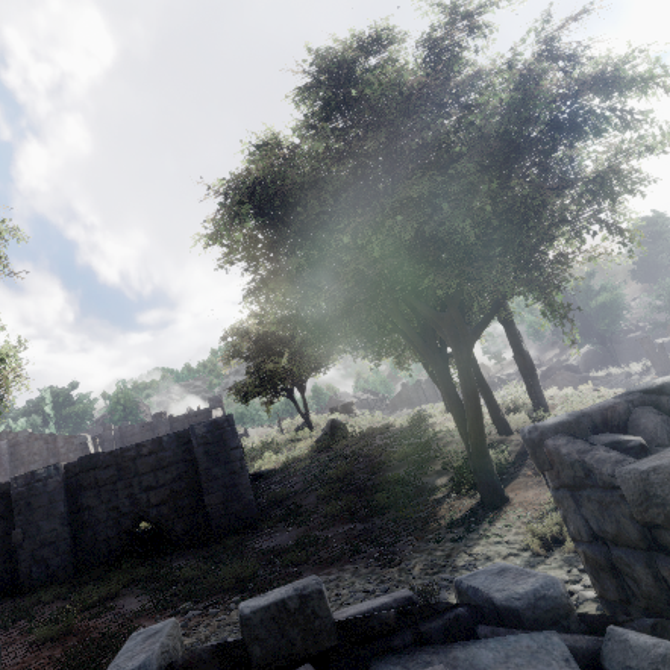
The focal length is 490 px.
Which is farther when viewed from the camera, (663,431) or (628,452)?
(663,431)

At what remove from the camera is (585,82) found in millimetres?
6401

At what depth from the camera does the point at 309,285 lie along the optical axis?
10.6 metres

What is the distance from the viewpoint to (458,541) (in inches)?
343

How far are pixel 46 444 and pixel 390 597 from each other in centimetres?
3453

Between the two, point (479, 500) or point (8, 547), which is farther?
point (8, 547)

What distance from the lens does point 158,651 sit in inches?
118

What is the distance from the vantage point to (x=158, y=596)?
9593mm

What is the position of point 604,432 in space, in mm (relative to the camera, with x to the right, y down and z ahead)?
(2353, 839, 4633)

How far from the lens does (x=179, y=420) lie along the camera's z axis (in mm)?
42551

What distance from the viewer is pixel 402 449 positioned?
15.0m

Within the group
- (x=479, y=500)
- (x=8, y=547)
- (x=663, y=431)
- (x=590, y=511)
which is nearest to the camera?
(x=590, y=511)

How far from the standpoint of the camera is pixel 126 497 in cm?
1371

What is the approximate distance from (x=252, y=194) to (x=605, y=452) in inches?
260

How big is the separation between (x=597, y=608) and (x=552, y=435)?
258 centimetres

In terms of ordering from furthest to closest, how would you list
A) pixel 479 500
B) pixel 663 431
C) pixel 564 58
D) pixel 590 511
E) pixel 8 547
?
pixel 8 547
pixel 479 500
pixel 564 58
pixel 663 431
pixel 590 511

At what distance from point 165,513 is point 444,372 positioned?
8837 millimetres

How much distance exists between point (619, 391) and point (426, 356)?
959 cm

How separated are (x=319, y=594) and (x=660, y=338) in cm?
8055

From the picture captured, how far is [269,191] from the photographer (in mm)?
8469

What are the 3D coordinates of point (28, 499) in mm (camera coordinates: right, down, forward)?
(-8419, 4448, 12919)

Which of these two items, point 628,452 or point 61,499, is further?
point 61,499

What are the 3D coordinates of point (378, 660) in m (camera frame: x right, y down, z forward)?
(0.23, 1.92, 3.10)
